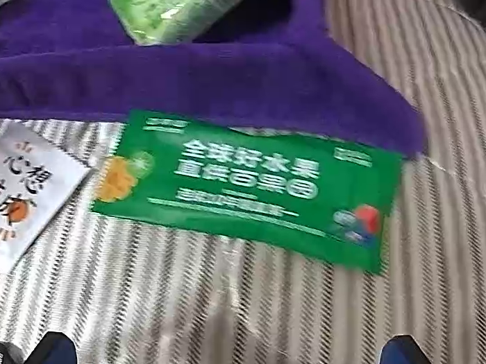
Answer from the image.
Question: Which side edge of the frame is the purple towel at 82,78 farthest from: left or right?
Answer: Right

Question: Where, left or right, would the purple towel at 82,78 be in a left-right mirrored copy of the picture?
Answer: Right

